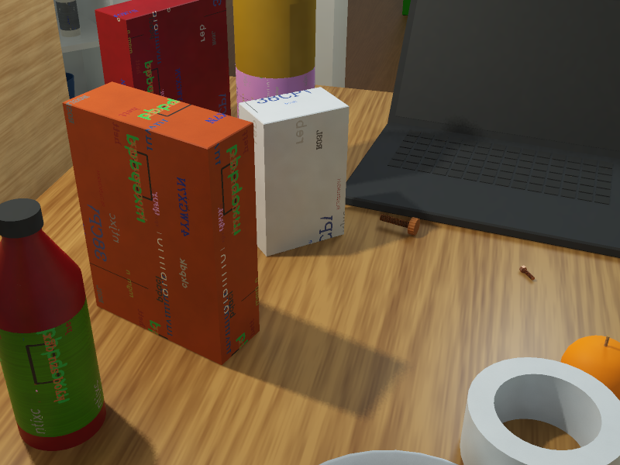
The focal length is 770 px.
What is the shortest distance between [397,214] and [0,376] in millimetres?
452

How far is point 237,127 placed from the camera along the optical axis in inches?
23.11

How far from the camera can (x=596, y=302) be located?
750 mm

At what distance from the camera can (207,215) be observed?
589mm

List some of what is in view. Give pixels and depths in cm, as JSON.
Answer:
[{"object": "bolt", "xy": [401, 222], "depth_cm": 84.8}, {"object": "laptop", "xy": [504, 122], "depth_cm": 102.7}]

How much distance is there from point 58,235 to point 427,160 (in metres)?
0.452

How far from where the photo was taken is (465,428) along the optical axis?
0.571m

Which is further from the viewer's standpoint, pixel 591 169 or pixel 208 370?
pixel 591 169

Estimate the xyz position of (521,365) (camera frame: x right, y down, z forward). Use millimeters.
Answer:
(165, 103, 601)

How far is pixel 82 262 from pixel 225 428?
0.928ft

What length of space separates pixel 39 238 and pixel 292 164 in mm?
307

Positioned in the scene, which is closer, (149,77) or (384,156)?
(149,77)

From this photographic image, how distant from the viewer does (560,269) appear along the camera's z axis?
2.614 feet

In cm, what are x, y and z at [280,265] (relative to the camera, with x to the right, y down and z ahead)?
(-3.0, 3.4, 79.7)

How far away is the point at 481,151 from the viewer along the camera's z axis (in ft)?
3.271

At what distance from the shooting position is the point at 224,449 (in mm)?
588

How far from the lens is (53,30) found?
1277mm

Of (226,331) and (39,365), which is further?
(226,331)
